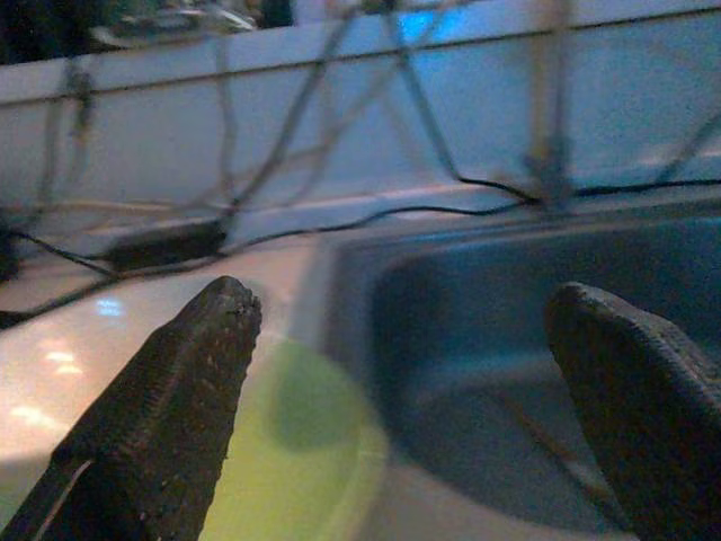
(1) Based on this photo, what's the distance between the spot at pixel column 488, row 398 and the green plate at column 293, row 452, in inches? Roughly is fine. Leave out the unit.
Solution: 14
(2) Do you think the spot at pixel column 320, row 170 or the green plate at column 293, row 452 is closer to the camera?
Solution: green plate at column 293, row 452
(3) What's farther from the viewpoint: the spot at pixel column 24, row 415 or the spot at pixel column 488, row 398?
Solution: spot at pixel column 488, row 398
